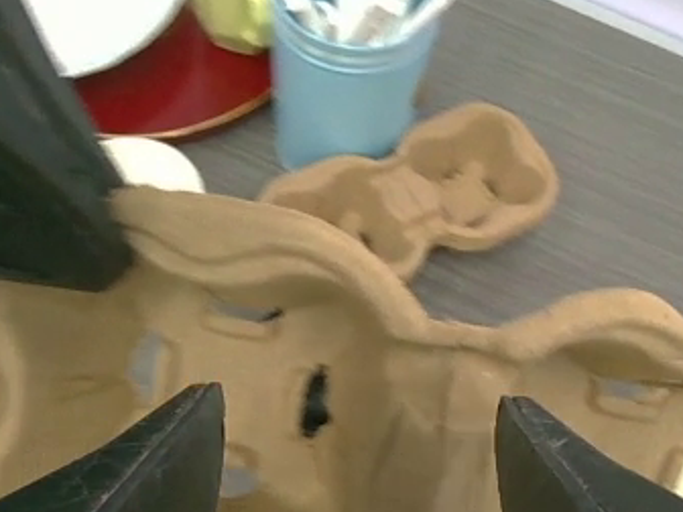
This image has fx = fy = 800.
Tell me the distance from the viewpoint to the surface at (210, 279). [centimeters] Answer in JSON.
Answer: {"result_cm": 16.5}
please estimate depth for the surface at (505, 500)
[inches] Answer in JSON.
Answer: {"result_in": 5.4}
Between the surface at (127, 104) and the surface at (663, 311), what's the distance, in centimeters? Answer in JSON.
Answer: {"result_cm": 54.6}
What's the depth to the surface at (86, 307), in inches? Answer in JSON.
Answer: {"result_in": 7.2}
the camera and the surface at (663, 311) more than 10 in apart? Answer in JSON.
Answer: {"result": false}
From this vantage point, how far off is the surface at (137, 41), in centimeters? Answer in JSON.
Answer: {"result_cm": 61.6}
